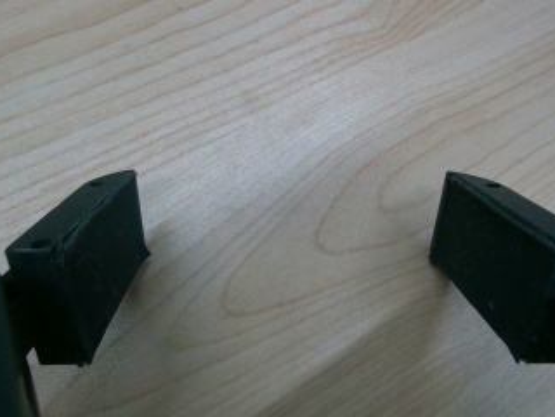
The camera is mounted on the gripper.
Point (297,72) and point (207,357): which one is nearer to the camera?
point (207,357)
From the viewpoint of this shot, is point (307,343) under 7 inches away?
yes
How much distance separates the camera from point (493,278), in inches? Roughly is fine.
3 inches
